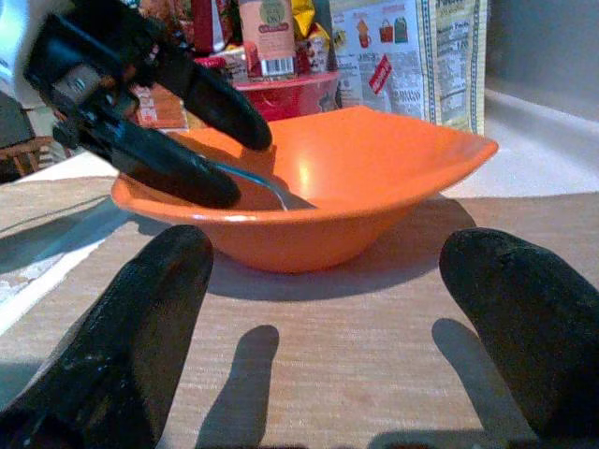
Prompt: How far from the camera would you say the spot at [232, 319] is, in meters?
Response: About 0.166 meters

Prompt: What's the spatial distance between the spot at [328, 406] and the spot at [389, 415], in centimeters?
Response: About 1.9 centimeters

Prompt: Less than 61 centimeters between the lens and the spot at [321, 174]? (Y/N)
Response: Y

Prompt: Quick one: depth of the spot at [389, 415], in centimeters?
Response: About 11.7 centimeters

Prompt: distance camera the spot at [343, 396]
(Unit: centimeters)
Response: About 12.5 centimeters

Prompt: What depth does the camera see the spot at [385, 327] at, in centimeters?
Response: About 15.2 centimeters

